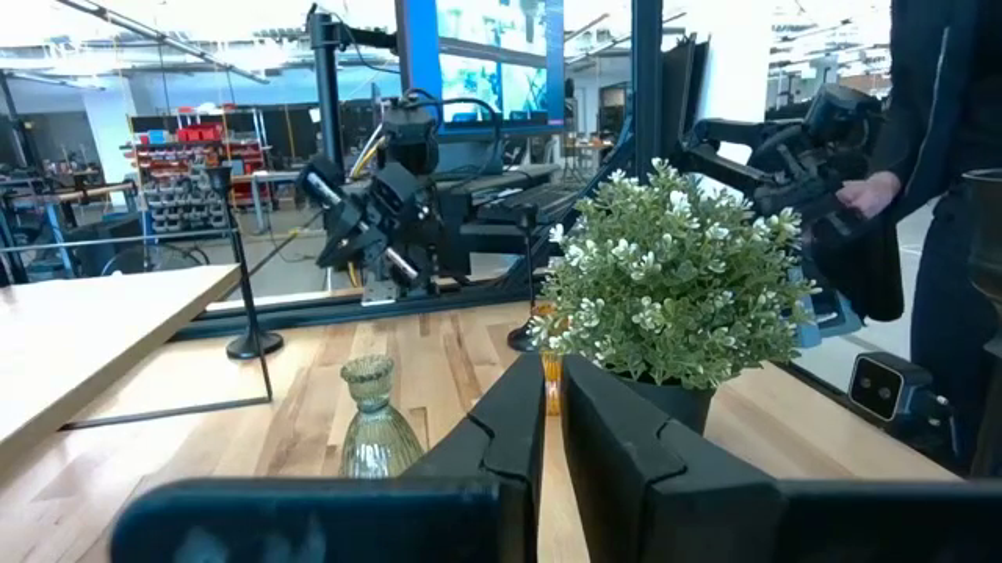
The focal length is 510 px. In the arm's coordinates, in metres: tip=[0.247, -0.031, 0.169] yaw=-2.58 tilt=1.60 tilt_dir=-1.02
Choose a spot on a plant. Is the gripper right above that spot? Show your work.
Plant: pixel (677, 290)
Going straight down, the gripper lands: below the picture
Offset right in the picture ≈ 0.093 m
Offset up in the picture ≈ 0.199 m
Picture right, in the arm's axes = (cos(yaw), sin(yaw)) = (cos(-2.58), sin(-2.58)) = (-0.846, -0.533)
Picture up, in the arm's axes = (-sin(yaw), cos(yaw)) = (0.533, -0.846)
Move = offset right × picture right + offset up × picture up = 0.093 × (-0.846, -0.533) + 0.199 × (0.533, -0.846) = (0.027, -0.218) m
Goal = tip + move = (0.247, -0.031) + (0.027, -0.218) = (0.274, -0.249) m
Distance to move = √(0.027² + (-0.218)²) = 0.220 m
Lined up (within 0.02 m)? 0.220 ≥ 0.02, so no
